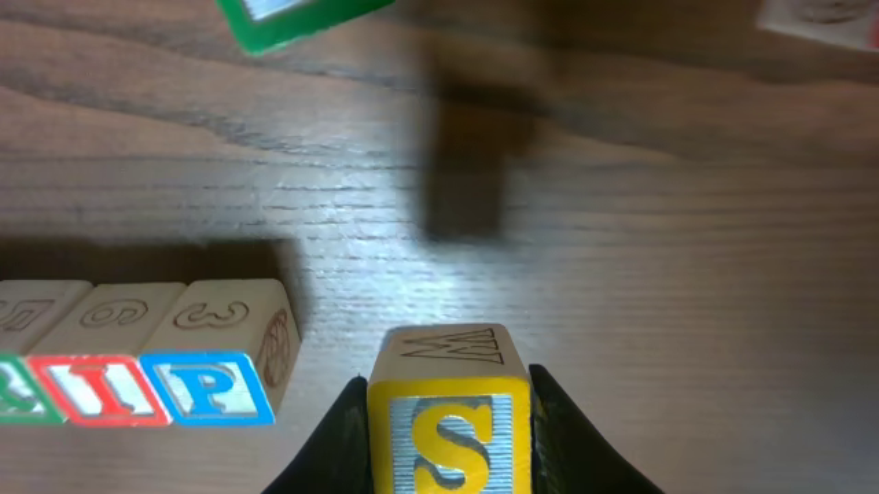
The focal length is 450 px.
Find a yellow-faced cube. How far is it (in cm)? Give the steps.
Location: (449, 391)
Edge pixels: (368, 408), (529, 408)
Apparent span = 529 - 368 = 161 px
Actual span ≈ 2.9 cm
Distance = focal length * actual span / apparent span = 450 * 2.9 / 161 = 8.1 cm
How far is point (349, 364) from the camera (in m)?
0.16
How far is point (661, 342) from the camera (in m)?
0.15
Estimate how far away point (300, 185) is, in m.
0.12
